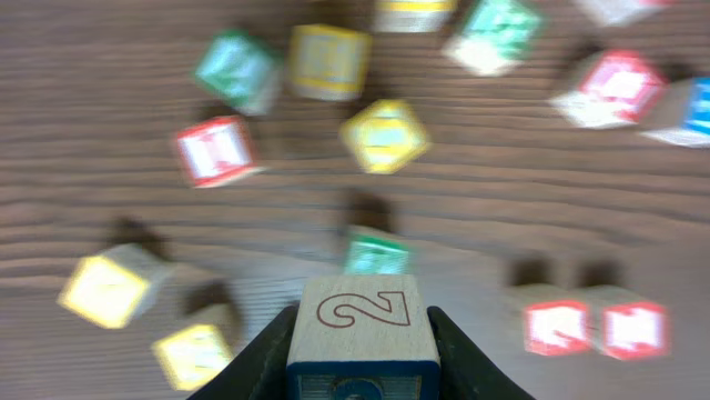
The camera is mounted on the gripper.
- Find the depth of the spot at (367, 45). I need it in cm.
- 21 cm
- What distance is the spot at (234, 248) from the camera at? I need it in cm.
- 22 cm
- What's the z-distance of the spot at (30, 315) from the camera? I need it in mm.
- 213 mm
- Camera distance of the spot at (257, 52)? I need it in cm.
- 18 cm
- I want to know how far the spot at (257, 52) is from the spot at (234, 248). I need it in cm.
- 11 cm
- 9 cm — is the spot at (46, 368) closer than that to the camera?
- No
